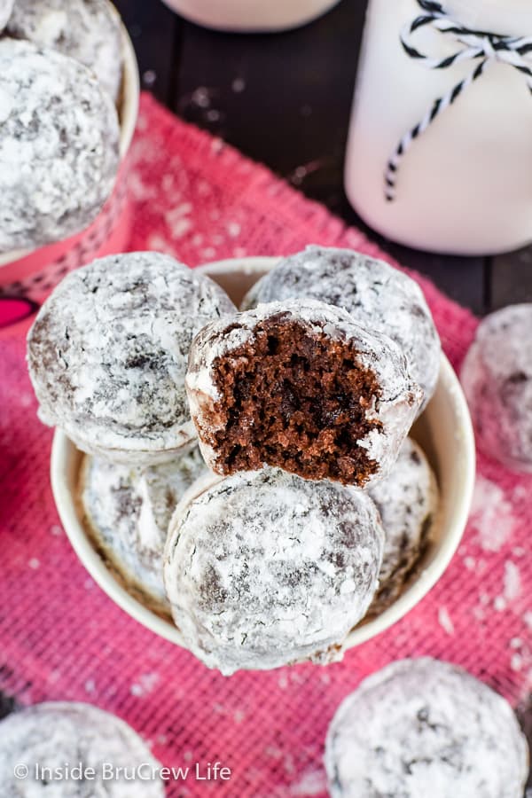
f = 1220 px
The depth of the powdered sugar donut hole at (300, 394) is 0.246 m.
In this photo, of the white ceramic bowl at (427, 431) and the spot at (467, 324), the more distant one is the spot at (467, 324).
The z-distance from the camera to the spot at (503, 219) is 0.348 m.
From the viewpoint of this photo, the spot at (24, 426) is 0.353 m away.
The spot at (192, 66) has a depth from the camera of 0.394 m.
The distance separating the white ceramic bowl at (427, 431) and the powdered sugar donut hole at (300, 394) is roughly 0.072 m.
